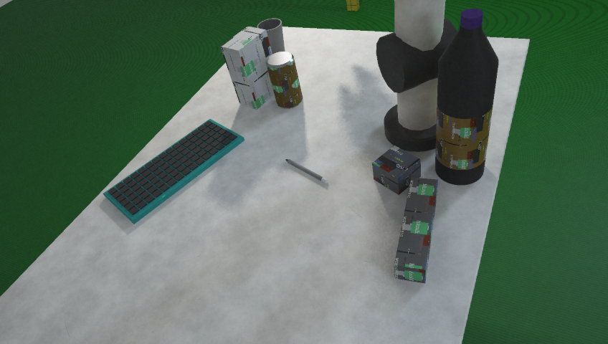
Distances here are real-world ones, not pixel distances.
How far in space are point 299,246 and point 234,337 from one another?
18.7cm

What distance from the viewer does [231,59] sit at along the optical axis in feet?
3.392

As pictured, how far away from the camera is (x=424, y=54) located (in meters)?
0.769

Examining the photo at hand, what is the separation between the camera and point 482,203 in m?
0.781

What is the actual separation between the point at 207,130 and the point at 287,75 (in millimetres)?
229

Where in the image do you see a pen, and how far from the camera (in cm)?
(307, 170), 90.8 cm

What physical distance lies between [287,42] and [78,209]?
1.312 meters

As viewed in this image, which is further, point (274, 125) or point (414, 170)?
point (274, 125)

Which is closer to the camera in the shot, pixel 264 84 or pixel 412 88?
pixel 412 88

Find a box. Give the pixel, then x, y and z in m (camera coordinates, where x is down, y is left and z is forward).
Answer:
[249,66], at (-0.246, 0.126, 1.039)

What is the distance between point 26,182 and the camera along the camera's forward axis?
2.237 meters

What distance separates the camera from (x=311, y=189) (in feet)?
2.889

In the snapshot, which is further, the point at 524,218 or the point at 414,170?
the point at 524,218

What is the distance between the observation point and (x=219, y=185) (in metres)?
0.938

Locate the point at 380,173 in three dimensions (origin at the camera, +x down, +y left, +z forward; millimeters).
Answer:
(3, -143, 836)

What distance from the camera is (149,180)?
3.164 feet

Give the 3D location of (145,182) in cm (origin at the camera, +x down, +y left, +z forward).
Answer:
(2.2, 34.0, 96.1)

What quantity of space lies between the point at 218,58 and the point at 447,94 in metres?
2.305

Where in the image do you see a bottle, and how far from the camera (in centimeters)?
[464,102], 69.2 centimeters

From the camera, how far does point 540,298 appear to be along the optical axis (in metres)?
1.348
